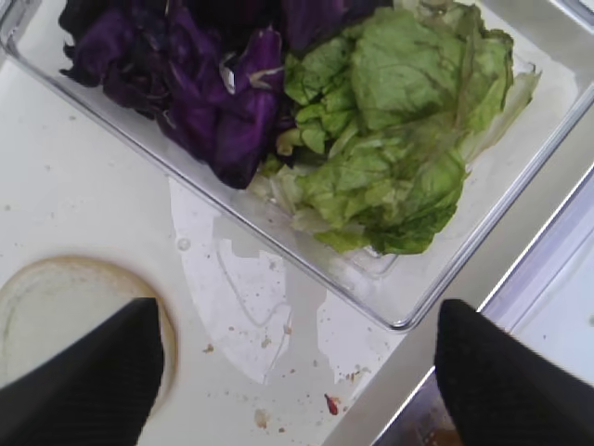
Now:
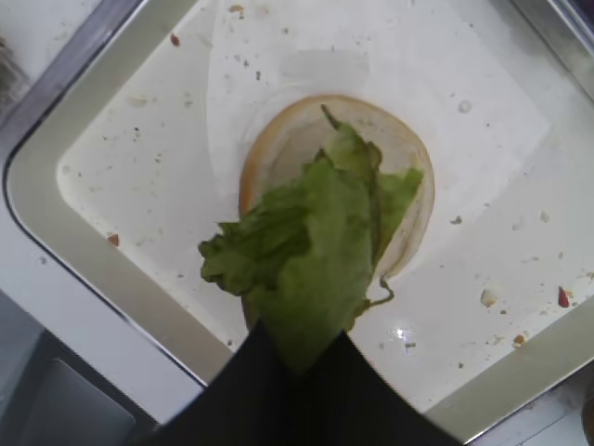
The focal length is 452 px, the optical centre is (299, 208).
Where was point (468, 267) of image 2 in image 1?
[233, 391]
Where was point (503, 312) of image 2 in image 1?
[282, 430]
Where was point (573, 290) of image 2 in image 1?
[338, 395]
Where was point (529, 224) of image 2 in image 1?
[276, 339]
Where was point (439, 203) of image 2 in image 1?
[188, 335]
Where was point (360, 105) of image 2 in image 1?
[75, 265]
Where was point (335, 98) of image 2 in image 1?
[52, 263]
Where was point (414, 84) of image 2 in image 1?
[133, 233]
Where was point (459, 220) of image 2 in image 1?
[212, 348]
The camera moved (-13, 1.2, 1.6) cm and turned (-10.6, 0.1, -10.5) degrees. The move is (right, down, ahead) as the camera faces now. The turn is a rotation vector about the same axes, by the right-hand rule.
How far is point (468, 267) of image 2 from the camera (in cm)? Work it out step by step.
In image 1: (233, 391)
Lens distortion: small
Without the rotation = (233, 391) rotated by (10.6, -0.1, 10.5) degrees = (212, 286)
Disparity in x = 212 - 468 = -256 px
Pixels from centre = 212 - 299 = -87 px
Depth = (focal length · move right - pixels from centre · move ahead) / disparity = (452 · (-13) - (-87) · 1.6) / (-256) = (-5876 - (-139.2)) / (-256) = -5736.8 / (-256) = 22.4 cm
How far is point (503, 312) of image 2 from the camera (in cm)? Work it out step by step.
In image 1: (282, 430)
Lens distortion: small
Without the rotation = (282, 430) rotated by (10.6, -0.1, 10.5) degrees = (252, 328)
Disparity in x = 252 - 503 = -251 px
Pixels from centre = 252 - 299 = -47 px
Depth = (focal length · move right - pixels from centre · move ahead) / disparity = (452 · (-13) - (-47) · 1.6) / (-251) = (-5876 - (-75.2)) / (-251) = -5800.8 / (-251) = 23.1 cm
